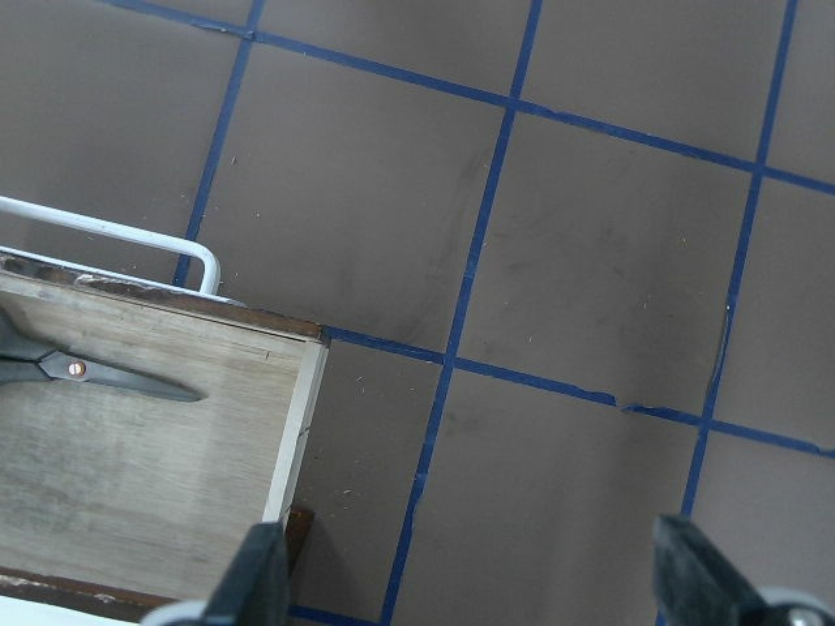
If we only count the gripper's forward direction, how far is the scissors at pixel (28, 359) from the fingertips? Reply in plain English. The scissors at pixel (28, 359) lies ahead of the gripper tips, along the gripper axis, by 9.0 inches.
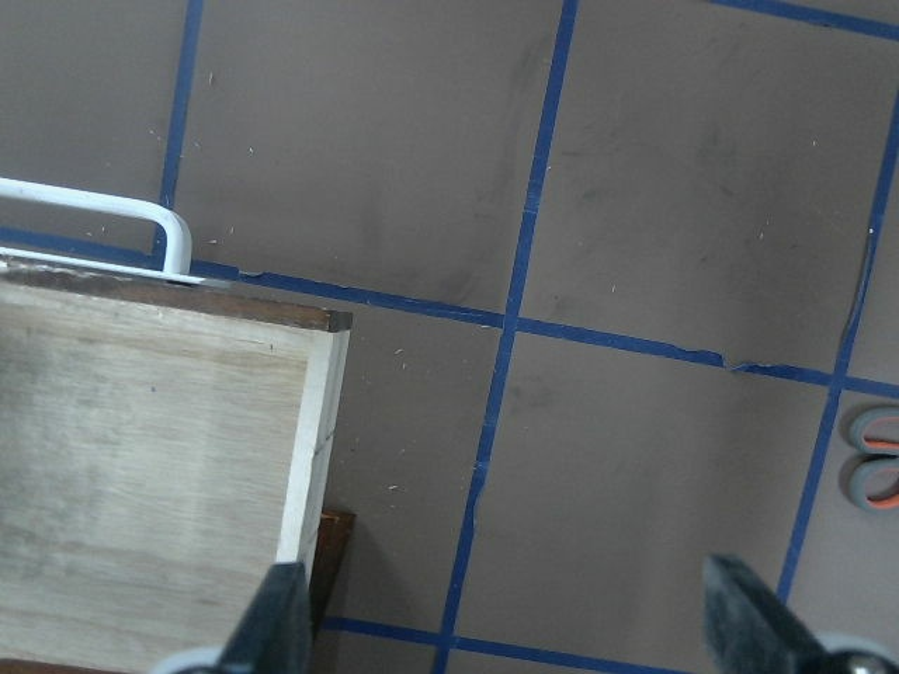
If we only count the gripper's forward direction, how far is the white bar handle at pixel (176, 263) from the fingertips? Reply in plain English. The white bar handle at pixel (176, 263) lies ahead of the gripper tips, along the gripper axis, by 5.5 inches.
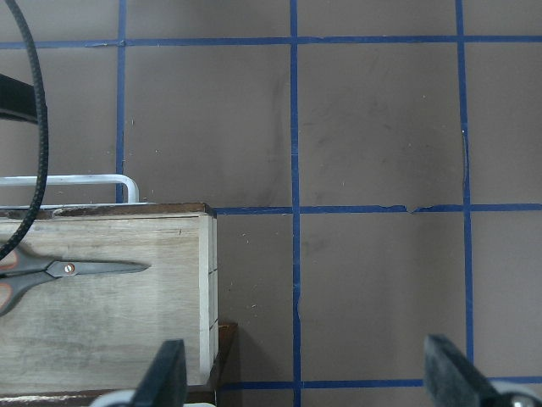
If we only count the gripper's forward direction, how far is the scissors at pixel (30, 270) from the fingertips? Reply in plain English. The scissors at pixel (30, 270) lies ahead of the gripper tips, along the gripper axis, by 9.7 inches.
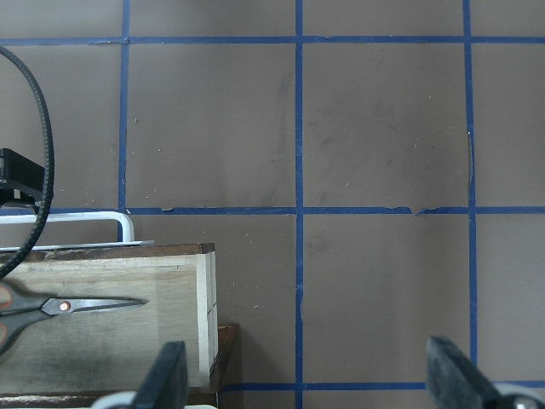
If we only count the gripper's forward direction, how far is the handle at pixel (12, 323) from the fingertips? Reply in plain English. The handle at pixel (12, 323) lies ahead of the gripper tips, along the gripper axis, by 7.1 inches.
